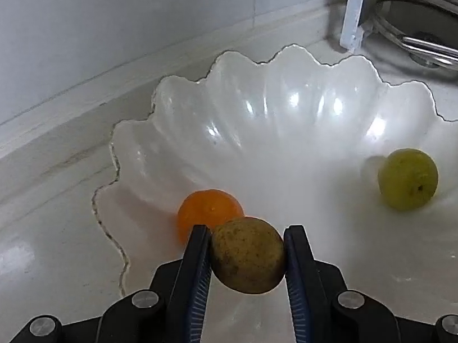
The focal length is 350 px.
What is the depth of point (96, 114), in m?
0.288
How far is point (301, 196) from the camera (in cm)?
26.7
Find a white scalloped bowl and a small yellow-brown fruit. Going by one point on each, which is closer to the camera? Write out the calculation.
White scalloped bowl: at (293, 134), depth ≈ 30.3 cm
Small yellow-brown fruit: at (246, 248), depth ≈ 10.3 cm
Depths: 10.3 < 30.3
Answer: small yellow-brown fruit
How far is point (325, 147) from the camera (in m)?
0.300
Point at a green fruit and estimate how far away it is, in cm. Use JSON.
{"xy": [408, 174], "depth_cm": 23.2}
